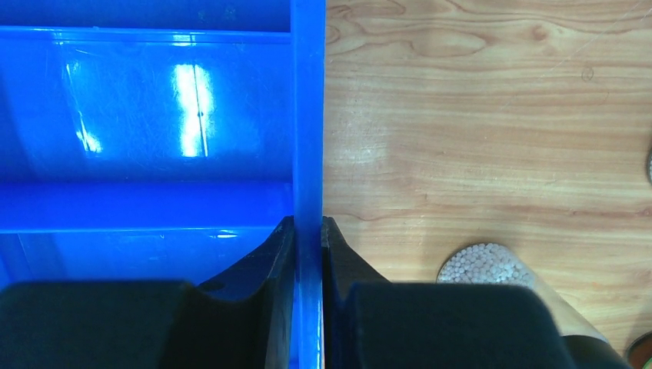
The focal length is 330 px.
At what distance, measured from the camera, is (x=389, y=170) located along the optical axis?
213 millimetres

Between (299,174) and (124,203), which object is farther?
(124,203)

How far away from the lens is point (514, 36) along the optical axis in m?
0.188

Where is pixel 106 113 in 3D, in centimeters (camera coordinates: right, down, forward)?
(-12.4, -4.0, 18.7)

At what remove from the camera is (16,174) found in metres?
0.196

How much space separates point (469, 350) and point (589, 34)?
23.6 centimetres

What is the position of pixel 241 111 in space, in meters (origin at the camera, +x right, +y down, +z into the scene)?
(-0.047, -0.041, 0.190)

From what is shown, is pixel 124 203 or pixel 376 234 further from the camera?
pixel 376 234

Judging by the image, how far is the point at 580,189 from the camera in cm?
22.6

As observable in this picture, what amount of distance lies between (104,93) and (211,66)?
63 millimetres

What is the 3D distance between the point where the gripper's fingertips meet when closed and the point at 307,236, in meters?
0.027

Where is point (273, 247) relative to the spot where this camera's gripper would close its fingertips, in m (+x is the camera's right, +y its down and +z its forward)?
(-0.010, 0.001, -0.044)

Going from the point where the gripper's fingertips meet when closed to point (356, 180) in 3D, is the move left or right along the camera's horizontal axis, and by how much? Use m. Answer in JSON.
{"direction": "right", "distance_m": 0.027}

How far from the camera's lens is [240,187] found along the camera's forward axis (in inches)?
7.94

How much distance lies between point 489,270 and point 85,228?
23.4 centimetres

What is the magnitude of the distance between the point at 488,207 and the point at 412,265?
2.63 inches

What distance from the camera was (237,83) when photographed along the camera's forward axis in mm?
184

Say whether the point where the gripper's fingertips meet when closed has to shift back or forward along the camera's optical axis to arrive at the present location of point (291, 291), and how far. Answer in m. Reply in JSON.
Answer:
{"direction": "back", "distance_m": 0.038}

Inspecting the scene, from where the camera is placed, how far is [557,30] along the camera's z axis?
188 mm

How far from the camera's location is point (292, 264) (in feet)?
0.370

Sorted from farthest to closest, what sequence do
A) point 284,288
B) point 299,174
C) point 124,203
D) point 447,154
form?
point 447,154 > point 124,203 > point 299,174 > point 284,288

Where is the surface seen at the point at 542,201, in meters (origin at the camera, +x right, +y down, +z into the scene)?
(0.152, 0.013, 0.228)

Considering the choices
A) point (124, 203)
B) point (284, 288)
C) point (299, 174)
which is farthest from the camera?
point (124, 203)

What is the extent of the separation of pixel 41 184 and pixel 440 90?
245mm

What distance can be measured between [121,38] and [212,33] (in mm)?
50

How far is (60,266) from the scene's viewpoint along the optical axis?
0.223 meters

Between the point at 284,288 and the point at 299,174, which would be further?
the point at 299,174
